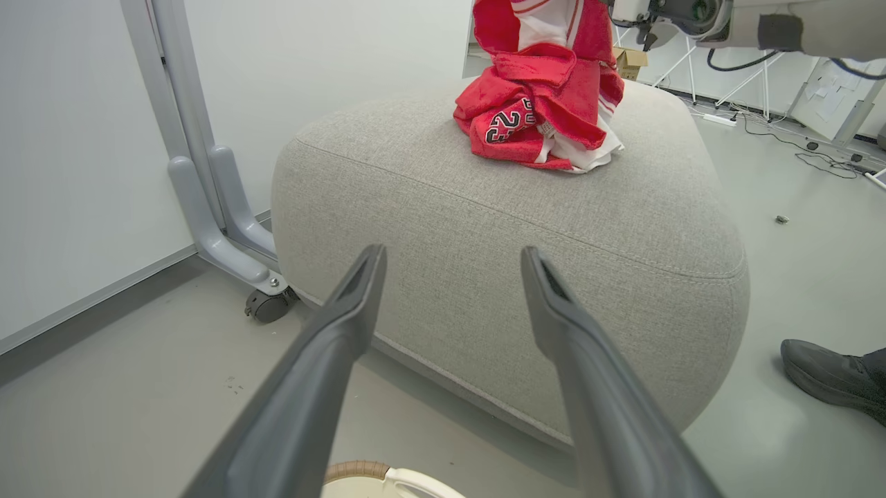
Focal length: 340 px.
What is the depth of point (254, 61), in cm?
58.4
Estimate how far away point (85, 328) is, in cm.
51.3
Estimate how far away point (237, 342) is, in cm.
53.2
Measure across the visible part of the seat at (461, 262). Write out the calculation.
True size ≈ 52.6 cm
Edge pixels: (278, 259), (747, 267)
Size in pixels = √((747 - 278)² + (267 - 259)²) = 469 px
